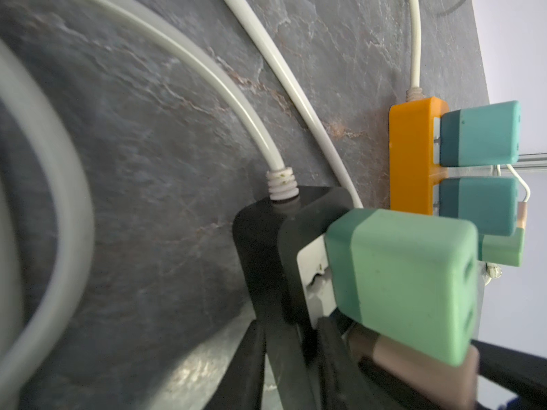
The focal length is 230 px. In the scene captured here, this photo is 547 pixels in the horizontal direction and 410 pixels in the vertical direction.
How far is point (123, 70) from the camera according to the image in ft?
0.250

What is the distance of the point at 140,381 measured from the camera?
0.279ft

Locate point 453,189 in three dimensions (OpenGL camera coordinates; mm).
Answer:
(145, 12, -178)

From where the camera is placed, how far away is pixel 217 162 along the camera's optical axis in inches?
3.84

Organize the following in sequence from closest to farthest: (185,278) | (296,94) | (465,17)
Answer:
(185,278)
(296,94)
(465,17)

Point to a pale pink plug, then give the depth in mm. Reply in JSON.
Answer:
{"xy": [415, 369], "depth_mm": 85}

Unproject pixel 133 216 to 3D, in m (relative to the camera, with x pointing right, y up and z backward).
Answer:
(-0.047, -0.004, -0.080)

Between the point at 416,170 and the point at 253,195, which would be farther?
the point at 416,170

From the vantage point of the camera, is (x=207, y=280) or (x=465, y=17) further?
(x=465, y=17)

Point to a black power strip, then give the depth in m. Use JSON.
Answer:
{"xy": [262, 231], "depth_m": 0.086}

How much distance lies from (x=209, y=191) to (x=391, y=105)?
173 mm

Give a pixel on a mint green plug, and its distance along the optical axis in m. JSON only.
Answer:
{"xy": [404, 280], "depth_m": 0.071}

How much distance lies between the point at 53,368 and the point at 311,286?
8.2cm

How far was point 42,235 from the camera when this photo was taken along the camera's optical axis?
6.7 centimetres

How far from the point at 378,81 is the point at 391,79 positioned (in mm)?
24

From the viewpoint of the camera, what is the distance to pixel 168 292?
89mm

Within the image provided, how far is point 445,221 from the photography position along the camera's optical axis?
2.95 inches

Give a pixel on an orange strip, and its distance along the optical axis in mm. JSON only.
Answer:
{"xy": [411, 156], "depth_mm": 179}

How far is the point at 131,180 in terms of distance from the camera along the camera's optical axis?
79 mm

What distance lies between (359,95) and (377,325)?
0.453ft

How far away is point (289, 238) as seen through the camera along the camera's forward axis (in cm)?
8.3
